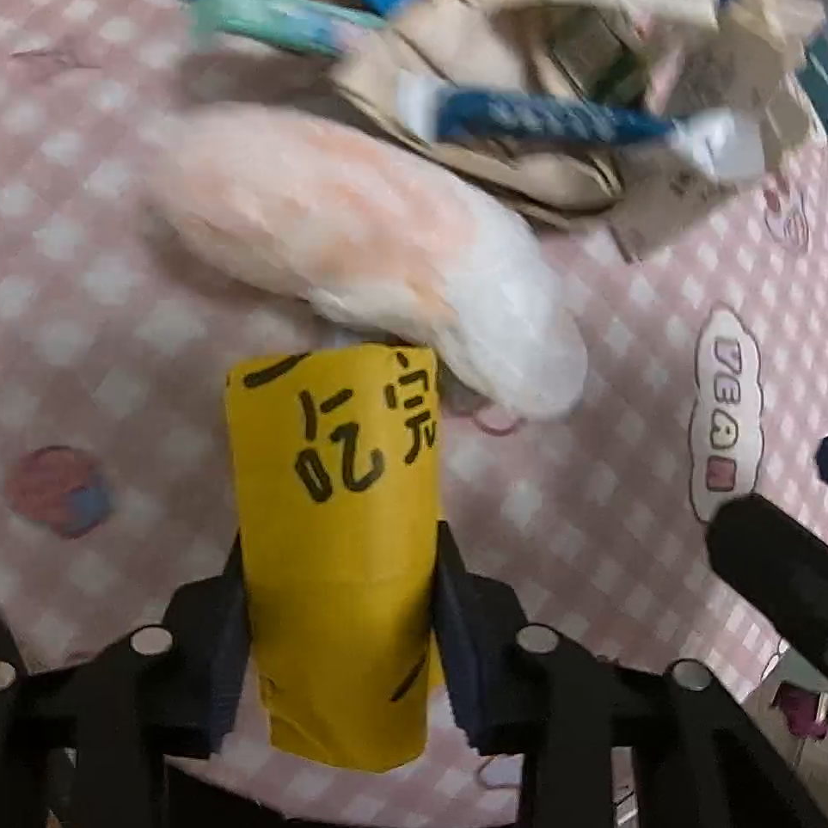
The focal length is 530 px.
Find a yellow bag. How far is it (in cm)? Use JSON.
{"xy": [333, 435], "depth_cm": 9.3}
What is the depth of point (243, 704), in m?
0.14
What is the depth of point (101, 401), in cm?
14.0
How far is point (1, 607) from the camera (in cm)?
13.0
